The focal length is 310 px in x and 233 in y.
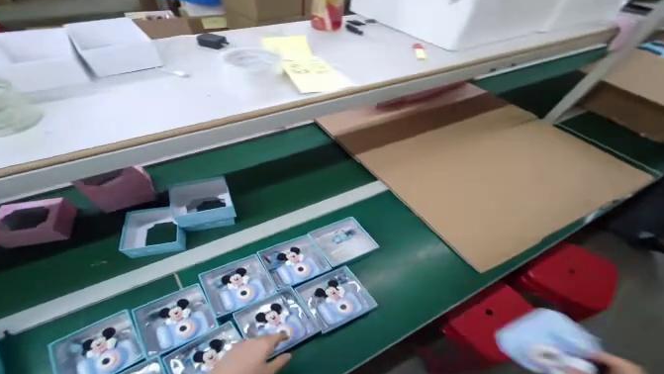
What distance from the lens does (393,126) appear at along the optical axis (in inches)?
46.30

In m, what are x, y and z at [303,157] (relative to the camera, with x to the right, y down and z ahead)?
(-0.097, -0.133, 1.042)

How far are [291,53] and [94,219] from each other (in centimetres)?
81.8

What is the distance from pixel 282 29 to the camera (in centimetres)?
69.8

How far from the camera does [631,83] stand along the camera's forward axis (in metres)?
1.142

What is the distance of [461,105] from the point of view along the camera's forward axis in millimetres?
1267

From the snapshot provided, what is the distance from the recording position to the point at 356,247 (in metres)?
0.745

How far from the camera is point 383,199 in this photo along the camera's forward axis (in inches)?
34.54

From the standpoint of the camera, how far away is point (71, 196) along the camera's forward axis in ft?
2.520

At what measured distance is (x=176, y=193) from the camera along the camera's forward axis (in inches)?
30.28

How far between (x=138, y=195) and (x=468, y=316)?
1.105 meters

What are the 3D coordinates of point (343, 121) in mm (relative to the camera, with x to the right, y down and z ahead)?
(40, -326, 1146)

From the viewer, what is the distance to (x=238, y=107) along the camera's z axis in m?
0.470

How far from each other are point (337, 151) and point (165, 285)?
709 millimetres

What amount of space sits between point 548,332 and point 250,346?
38.5cm

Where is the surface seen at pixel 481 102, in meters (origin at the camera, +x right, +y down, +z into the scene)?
(0.612, -0.464, 1.285)
